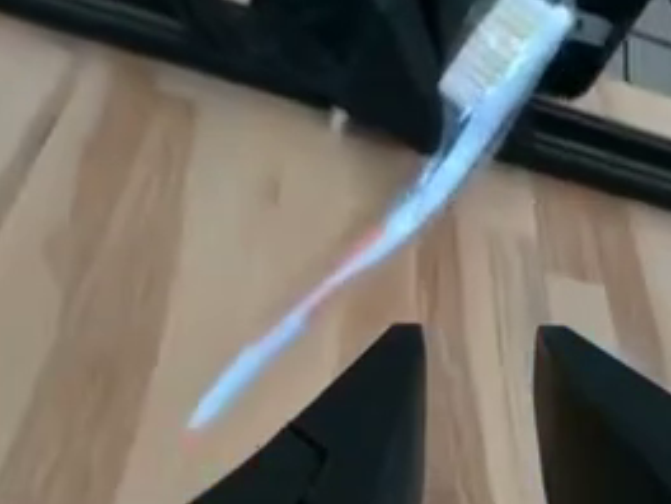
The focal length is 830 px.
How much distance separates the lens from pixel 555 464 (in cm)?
9.2

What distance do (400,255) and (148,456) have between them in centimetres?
19.4

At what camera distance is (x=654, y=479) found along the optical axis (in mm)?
65

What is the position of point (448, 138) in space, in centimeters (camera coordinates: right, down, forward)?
(2.5, -2.5, 18.2)

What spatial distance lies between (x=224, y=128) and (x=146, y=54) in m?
0.079

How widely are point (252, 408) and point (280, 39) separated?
0.675 ft

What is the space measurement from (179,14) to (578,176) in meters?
0.303

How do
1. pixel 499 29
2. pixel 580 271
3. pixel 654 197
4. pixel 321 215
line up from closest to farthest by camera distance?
pixel 499 29
pixel 321 215
pixel 580 271
pixel 654 197

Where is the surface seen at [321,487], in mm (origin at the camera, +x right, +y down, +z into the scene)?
(-1, 18, 64)

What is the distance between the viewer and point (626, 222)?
1.911ft

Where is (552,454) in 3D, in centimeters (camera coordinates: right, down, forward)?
(2.5, 2.3, 9.3)

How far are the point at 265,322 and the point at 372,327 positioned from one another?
0.191 ft

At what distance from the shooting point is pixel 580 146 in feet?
2.012

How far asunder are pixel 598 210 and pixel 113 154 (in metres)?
0.334

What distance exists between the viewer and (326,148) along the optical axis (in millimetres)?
536

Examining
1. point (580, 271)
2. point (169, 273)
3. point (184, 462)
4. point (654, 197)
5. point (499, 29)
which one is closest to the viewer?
point (499, 29)

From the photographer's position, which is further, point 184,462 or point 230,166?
point 230,166

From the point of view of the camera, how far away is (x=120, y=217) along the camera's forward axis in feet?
1.456

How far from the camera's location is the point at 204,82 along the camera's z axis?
0.545 m

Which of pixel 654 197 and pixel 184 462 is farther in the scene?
pixel 654 197

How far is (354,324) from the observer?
1.446 ft

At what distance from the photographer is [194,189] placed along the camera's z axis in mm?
475

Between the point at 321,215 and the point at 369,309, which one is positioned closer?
the point at 369,309
